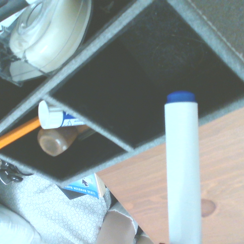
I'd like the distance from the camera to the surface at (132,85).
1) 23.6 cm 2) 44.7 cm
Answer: 1) 23.6 cm
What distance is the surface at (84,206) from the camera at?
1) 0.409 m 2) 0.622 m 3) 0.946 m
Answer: 3) 0.946 m
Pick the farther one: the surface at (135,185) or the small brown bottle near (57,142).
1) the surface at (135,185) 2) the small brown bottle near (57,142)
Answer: 1) the surface at (135,185)
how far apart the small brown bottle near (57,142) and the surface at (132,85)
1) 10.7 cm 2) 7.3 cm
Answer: 2) 7.3 cm
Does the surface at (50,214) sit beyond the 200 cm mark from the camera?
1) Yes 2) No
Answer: 2) No
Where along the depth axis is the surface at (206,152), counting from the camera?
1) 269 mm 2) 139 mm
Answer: 1) 269 mm
